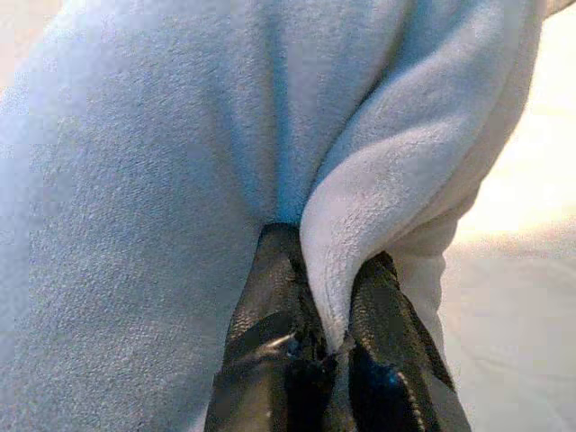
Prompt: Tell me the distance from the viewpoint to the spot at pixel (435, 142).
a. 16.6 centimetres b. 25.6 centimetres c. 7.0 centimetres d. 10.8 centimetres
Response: c

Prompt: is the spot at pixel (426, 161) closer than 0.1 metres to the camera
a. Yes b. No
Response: a

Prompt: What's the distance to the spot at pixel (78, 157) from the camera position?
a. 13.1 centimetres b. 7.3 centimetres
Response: b

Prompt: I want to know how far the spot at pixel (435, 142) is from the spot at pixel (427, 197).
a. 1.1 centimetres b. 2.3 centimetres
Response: a

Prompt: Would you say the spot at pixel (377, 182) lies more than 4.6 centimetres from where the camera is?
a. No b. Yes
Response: b

